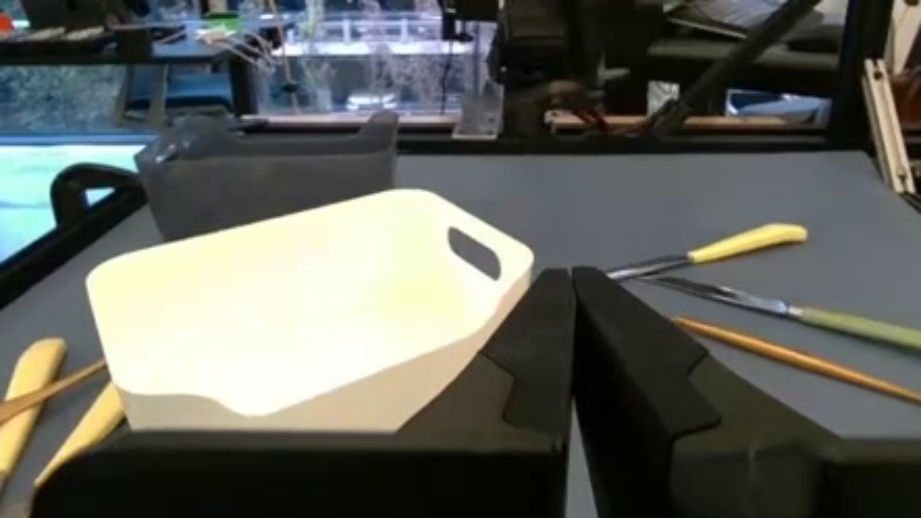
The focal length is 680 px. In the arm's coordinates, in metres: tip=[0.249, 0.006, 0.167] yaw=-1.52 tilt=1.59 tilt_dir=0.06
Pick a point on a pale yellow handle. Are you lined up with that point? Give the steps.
Pale yellow handle: pixel (42, 358)
Where the gripper would land, going straight down: below the image
Offset right in the image ≈ -0.273 m
Offset up in the image ≈ 0.228 m
Image right, in the arm's axes = (cos(yaw), sin(yaw)) = (cos(-1.52), sin(-1.52)) = (0.051, -0.999)
Image up, in the arm's axes = (-sin(yaw), cos(yaw)) = (0.999, 0.051)
Move = offset right × image right + offset up × image up = -0.273 × (0.051, -0.999) + 0.228 × (0.999, 0.051) = (0.214, 0.284) m
Goal = tip + move = (0.249, 0.006) + (0.214, 0.284) = (0.463, 0.290) m
Distance to move = √(0.214² + 0.284²) = 0.356 m
Lined up (within 0.02 m)? 0.356 ≥ 0.02, so no
